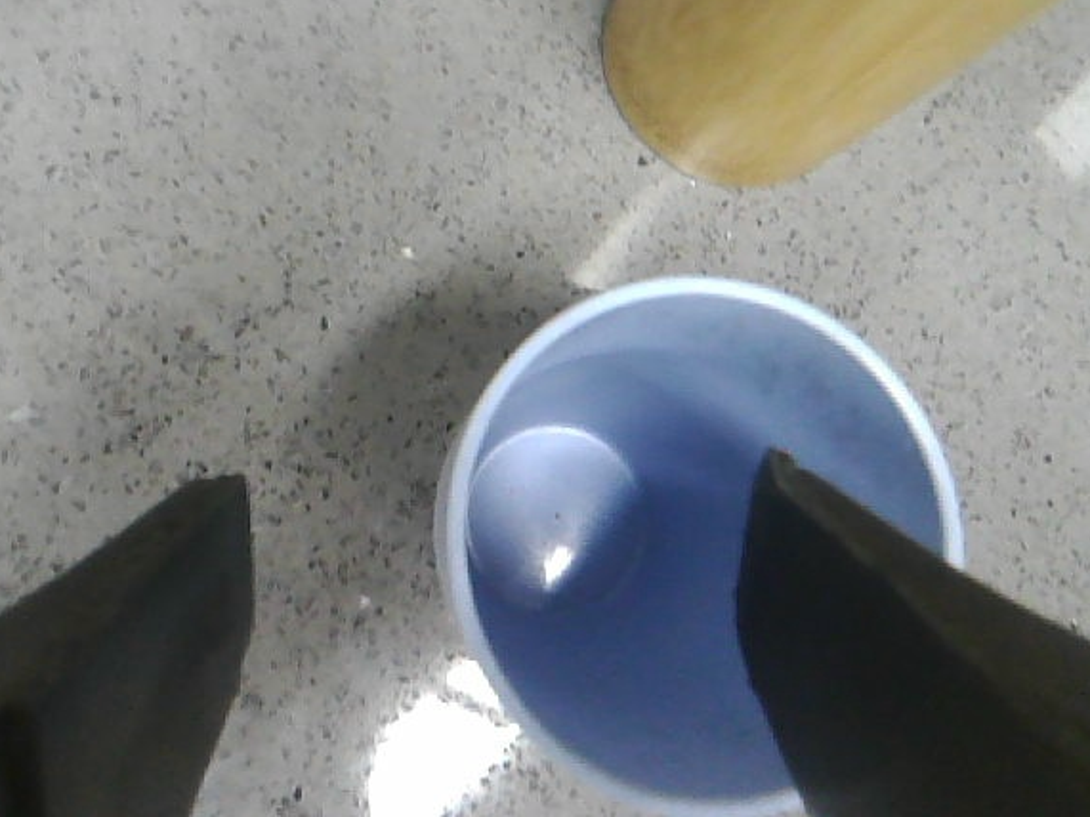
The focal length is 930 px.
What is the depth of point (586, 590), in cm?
23.3
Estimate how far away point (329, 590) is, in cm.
22.6
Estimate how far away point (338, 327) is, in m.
0.239
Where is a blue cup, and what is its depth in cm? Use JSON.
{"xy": [606, 455], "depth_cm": 24.2}
